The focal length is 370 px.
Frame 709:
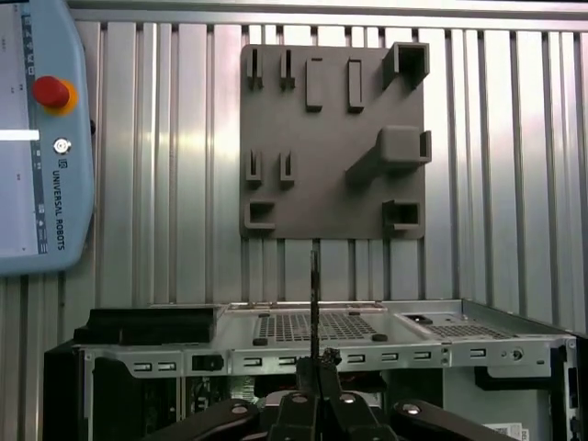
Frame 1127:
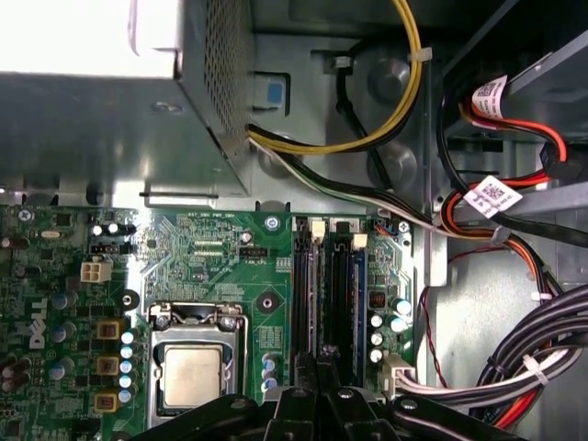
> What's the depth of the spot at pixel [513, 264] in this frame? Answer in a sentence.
The spot at pixel [513, 264] appears at a camera distance of 22.2 cm.
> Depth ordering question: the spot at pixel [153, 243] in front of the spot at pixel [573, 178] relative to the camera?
No
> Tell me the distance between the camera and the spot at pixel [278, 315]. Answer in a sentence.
Along the camera's viewing axis, the spot at pixel [278, 315] is 19.8 cm out.
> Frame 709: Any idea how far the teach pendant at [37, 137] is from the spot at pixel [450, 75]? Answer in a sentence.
In the real scene, the teach pendant at [37, 137] and the spot at pixel [450, 75] are separated by 45.3 cm, point to point.
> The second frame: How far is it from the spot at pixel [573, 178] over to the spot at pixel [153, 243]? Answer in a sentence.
The distance of the spot at pixel [573, 178] from the spot at pixel [153, 243] is about 19.0 cm.
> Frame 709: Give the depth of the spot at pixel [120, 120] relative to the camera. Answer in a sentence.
The distance from the camera to the spot at pixel [120, 120] is 39.9 cm.
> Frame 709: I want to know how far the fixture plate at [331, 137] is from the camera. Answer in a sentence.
The camera sees the fixture plate at [331, 137] at a depth of 40.3 cm.
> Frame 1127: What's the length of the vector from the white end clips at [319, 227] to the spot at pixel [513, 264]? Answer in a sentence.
Measured point to point, the white end clips at [319, 227] and the spot at pixel [513, 264] are 12.7 cm apart.
